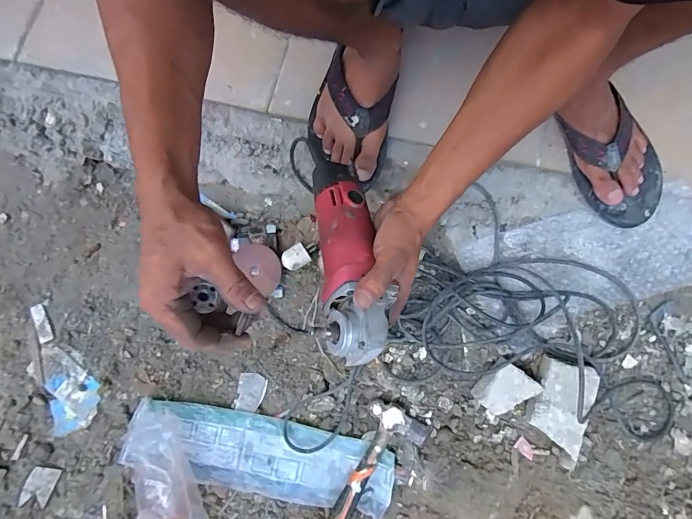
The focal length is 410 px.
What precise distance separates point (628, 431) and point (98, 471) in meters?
0.839

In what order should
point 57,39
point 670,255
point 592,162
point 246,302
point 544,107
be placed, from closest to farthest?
point 246,302 < point 544,107 < point 592,162 < point 670,255 < point 57,39

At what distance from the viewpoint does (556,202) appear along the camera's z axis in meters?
0.571

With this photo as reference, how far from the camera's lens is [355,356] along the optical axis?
372 mm

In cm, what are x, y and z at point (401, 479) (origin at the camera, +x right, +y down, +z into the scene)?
(8.6, 33.1, 62.7)

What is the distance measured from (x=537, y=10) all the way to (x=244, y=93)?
41.8 cm

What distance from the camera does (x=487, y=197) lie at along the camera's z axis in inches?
23.27

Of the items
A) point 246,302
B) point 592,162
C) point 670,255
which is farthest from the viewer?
point 670,255

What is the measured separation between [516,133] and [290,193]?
1.311 feet

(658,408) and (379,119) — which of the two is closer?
(379,119)

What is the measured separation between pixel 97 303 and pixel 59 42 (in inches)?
16.81

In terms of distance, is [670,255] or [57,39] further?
[57,39]

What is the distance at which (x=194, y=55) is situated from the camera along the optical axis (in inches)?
14.81

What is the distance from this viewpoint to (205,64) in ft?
1.272

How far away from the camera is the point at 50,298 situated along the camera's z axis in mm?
760

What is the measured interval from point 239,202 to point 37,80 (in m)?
0.351

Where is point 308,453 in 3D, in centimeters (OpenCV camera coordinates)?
(-5.6, 30.1, 65.4)

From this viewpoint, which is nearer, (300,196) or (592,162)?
(592,162)

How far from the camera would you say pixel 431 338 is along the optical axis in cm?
65.9

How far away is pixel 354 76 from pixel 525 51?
0.237 metres

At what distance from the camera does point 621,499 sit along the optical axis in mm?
607

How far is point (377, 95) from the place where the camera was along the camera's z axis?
52.5cm

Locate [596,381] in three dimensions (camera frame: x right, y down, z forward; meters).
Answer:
(0.369, 0.179, 0.582)
